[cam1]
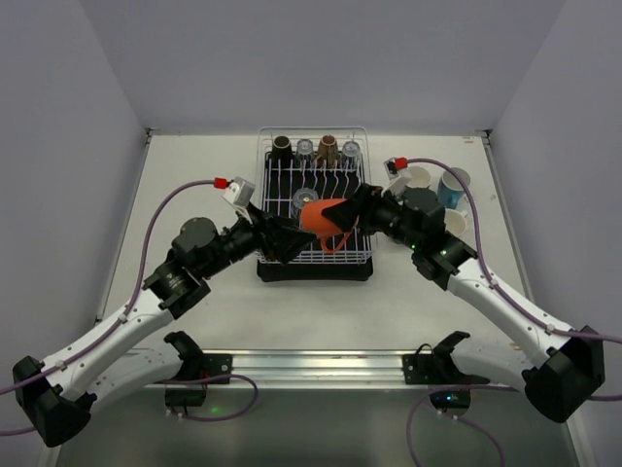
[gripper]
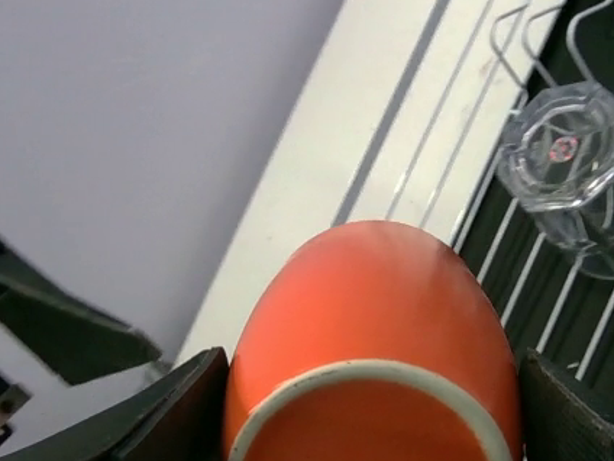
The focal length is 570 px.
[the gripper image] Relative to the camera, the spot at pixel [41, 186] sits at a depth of 68 cm.
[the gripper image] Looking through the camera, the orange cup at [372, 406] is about 10 cm away.
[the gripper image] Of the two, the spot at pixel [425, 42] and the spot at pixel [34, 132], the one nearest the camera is the spot at pixel [425, 42].
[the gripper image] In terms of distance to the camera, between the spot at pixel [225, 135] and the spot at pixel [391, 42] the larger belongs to the spot at pixel [225, 135].
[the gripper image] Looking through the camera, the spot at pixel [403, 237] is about 16 cm away.
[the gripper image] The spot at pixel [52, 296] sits 22 cm from the camera.
